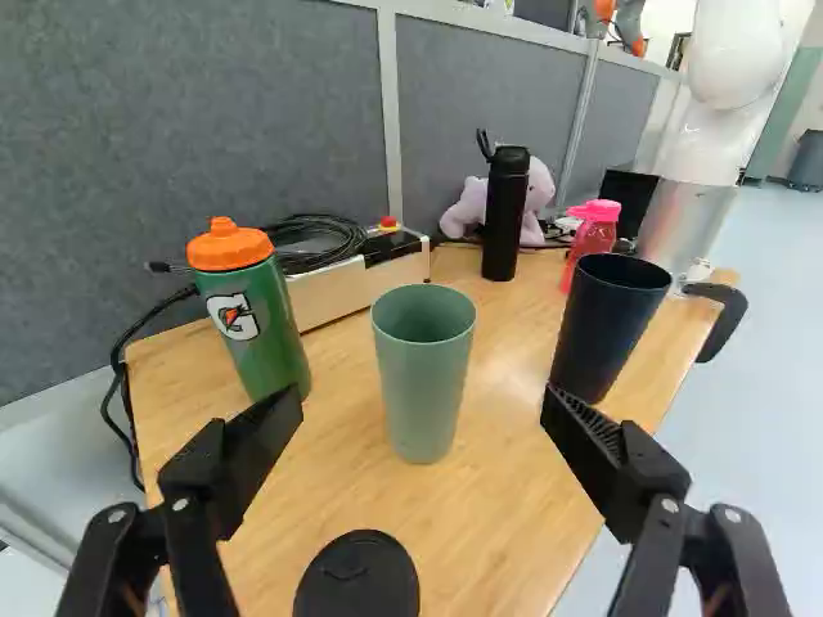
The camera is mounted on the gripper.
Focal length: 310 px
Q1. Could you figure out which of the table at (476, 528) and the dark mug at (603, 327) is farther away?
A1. dark mug

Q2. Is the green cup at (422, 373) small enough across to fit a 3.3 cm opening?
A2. no

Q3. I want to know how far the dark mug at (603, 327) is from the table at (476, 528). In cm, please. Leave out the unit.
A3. 22.6

